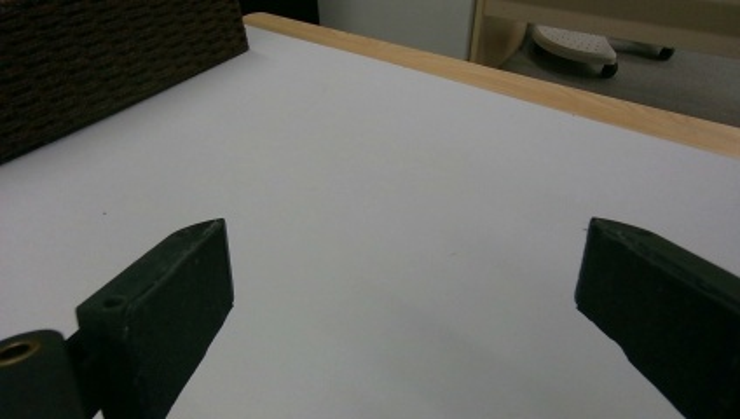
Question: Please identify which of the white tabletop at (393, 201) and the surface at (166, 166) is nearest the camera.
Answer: white tabletop at (393, 201)

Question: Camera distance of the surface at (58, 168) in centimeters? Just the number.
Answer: 35.7

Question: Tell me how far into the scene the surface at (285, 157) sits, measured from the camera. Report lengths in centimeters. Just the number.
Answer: 34.8

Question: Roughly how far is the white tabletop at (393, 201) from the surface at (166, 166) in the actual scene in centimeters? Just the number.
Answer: 21.5

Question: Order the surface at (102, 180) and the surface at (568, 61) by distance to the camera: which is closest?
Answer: surface at (102, 180)

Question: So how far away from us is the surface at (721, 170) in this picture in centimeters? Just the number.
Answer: 30.4

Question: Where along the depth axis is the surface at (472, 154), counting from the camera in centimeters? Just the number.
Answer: 33.7

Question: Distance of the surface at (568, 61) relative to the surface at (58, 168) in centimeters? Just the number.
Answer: 187.0

